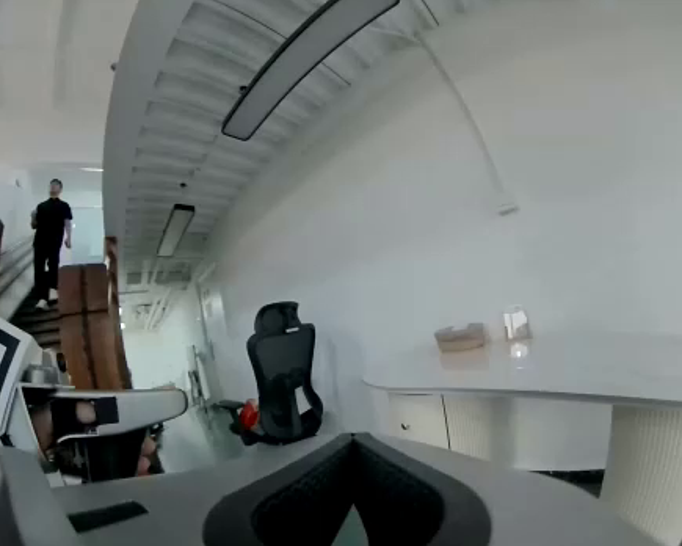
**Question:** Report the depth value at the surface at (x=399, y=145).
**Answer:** Approximately 1218 millimeters

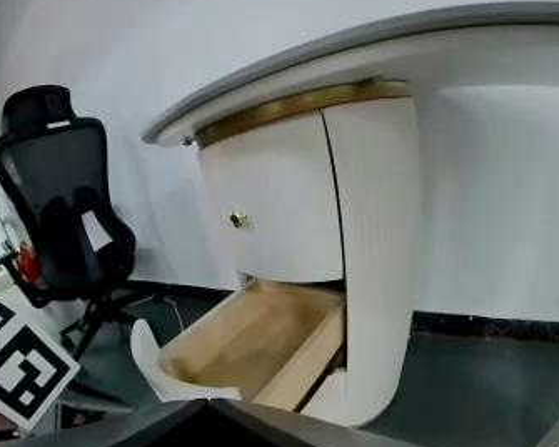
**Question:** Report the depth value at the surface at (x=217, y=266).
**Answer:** Approximately 1076 millimeters

